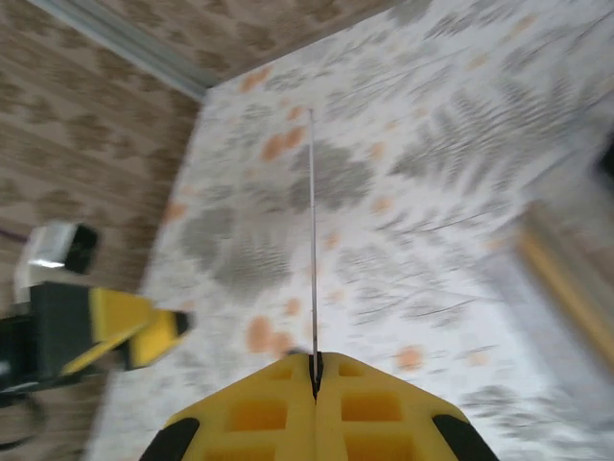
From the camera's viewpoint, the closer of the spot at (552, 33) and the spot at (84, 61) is the spot at (552, 33).
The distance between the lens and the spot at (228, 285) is 471 mm.
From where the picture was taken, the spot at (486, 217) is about 266 mm away.
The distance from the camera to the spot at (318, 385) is 74 mm.
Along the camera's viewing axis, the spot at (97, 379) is 682 mm out.
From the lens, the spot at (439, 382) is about 255 mm away.
